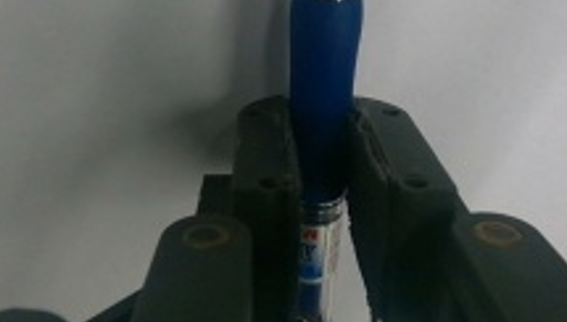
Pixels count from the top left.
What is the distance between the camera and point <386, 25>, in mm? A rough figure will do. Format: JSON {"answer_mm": 118}
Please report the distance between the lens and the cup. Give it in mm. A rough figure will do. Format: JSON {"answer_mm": null}
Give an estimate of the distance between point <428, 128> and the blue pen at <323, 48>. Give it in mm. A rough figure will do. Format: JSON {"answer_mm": 60}
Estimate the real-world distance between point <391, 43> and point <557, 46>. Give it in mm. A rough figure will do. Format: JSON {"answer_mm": 49}
